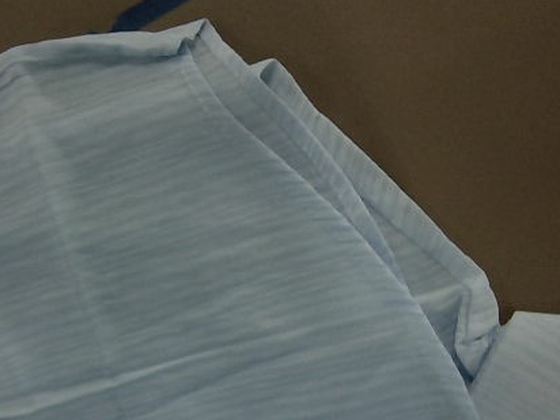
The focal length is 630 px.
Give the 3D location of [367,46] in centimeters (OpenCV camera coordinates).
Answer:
(3.6, -6.7, 26.1)

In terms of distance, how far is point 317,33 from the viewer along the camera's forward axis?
0.26 m

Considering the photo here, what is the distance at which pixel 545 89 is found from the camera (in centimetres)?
25.8

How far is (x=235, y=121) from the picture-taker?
0.27 metres

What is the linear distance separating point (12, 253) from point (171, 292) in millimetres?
75

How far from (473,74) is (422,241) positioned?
71 millimetres

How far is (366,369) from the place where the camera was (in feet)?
0.87

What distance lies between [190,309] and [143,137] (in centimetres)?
7.7

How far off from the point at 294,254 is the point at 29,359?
0.426ft

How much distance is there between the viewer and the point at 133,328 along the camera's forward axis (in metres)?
0.27

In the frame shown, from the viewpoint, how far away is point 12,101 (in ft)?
0.89

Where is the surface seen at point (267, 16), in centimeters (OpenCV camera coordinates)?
(-0.6, -8.1, 26.4)

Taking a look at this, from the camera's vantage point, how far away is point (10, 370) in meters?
0.28

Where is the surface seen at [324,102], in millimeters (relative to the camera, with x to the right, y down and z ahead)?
(18, -45, 263)

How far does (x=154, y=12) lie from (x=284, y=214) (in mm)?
104

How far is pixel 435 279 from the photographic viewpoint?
25.8cm

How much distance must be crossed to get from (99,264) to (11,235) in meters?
0.04

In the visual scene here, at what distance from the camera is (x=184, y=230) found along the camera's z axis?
0.27 metres
